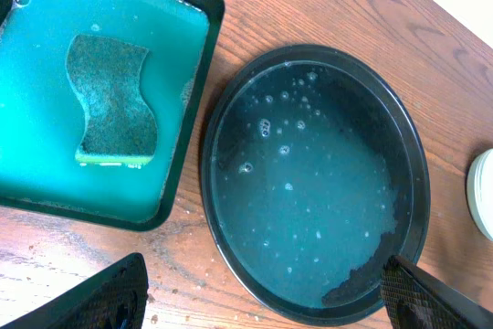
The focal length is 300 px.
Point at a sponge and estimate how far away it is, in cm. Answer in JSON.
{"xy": [112, 100], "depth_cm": 27.2}
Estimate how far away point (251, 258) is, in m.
0.332
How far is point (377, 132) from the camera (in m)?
0.451
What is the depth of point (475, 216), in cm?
52.6
